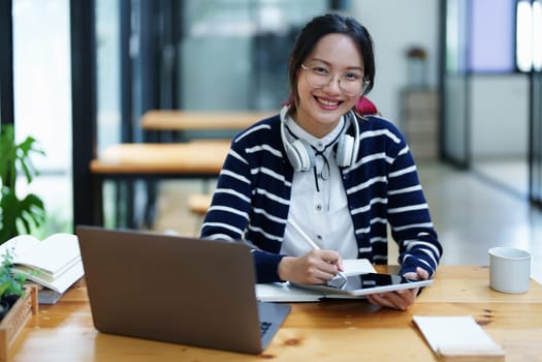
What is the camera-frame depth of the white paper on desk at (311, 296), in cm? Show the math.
Edges: (256, 295), (374, 269)
Actual span across the view: about 21.4 cm
Span in pixels = sqrt((374 - 256)^2 + (295 - 269)^2) = 121 px
Focal length: about 1250 px
Depth = focal length * actual span / span in pixels = 1250 * 21.4 / 121 = 221.1 cm
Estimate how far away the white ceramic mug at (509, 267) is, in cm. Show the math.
Edges: (509, 247), (509, 293)
Actual span across the view: about 8.2 cm
Span in pixels = 293 - 247 = 46 px
Depth = focal length * actual span / span in pixels = 1250 * 8.2 / 46 = 222.8 cm
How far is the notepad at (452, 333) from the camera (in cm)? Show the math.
Edges: (413, 317), (504, 354)
Actual span across the view: about 15.5 cm
Span in pixels = sqrt((504 - 413)^2 + (354 - 317)^2) = 98 px
Depth = focal length * actual span / span in pixels = 1250 * 15.5 / 98 = 197.7 cm
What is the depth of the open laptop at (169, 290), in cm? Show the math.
Edges: (85, 283), (289, 306)
Actual span across the view: about 31.4 cm
Span in pixels = sqrt((289 - 85)^2 + (306 - 283)^2) = 205 px
Depth = focal length * actual span / span in pixels = 1250 * 31.4 / 205 = 191.5 cm
